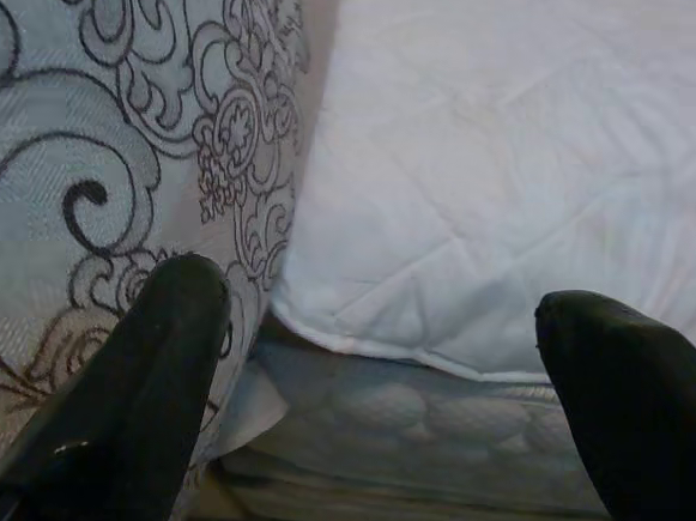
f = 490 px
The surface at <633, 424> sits 7.1 cm from the camera.
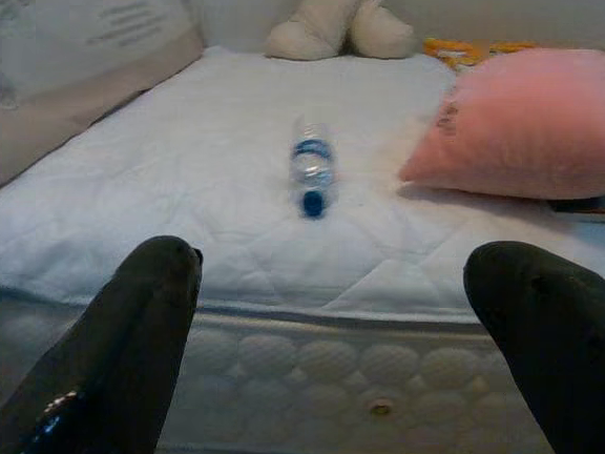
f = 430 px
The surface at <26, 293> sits 47.4 cm from the camera.
